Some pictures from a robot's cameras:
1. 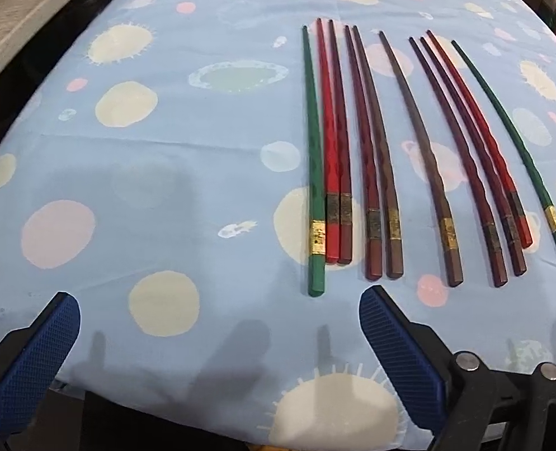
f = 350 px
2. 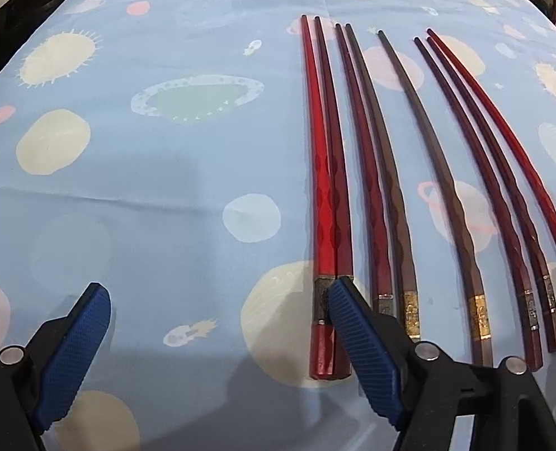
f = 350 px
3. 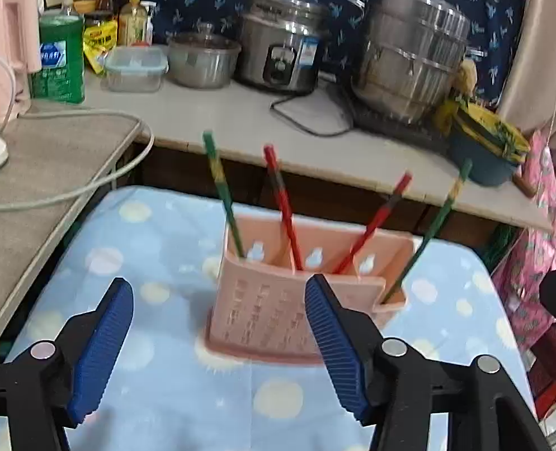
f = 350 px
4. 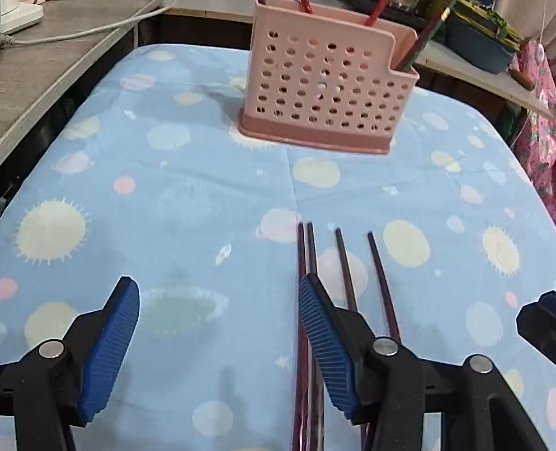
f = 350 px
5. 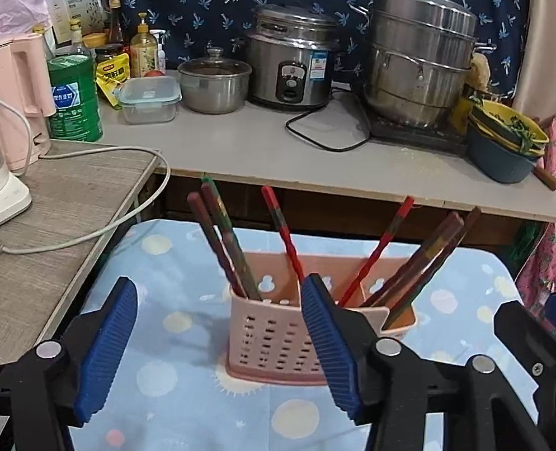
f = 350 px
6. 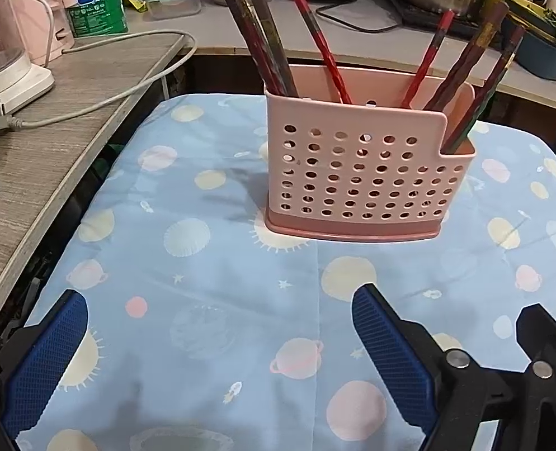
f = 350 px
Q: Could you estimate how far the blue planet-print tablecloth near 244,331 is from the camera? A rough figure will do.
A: 27 cm.
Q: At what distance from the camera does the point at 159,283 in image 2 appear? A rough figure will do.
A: That's 13 cm.
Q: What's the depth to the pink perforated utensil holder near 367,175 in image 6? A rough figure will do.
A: Maybe 27 cm.
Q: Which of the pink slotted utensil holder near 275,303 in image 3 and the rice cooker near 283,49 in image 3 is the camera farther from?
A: The rice cooker is the more distant one.
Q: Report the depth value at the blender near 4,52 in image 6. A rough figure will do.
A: The depth is 37 cm.
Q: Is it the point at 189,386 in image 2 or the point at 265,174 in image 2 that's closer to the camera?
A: the point at 189,386 in image 2
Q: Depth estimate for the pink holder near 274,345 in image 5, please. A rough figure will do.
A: 31 cm, roughly.
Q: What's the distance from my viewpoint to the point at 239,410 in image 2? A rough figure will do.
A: 11 cm, roughly.
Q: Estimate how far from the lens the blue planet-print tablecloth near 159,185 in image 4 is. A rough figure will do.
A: 29 cm or so.
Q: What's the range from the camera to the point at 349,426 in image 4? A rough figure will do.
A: Its depth is about 20 cm.
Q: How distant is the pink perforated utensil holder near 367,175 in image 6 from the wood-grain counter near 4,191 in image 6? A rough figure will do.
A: 35 cm or so.
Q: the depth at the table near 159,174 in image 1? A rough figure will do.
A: It's roughly 19 cm from the lens.
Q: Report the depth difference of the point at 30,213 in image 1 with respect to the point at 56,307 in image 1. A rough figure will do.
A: My estimate is 8 cm.
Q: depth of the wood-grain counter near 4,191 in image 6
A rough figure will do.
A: It's roughly 27 cm from the lens.
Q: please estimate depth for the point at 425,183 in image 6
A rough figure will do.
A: The depth is 28 cm.
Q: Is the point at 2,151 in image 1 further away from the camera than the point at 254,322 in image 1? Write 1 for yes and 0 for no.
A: 1
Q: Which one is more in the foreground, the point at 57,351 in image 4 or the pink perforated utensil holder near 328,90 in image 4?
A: Pretty sure it's the point at 57,351 in image 4.
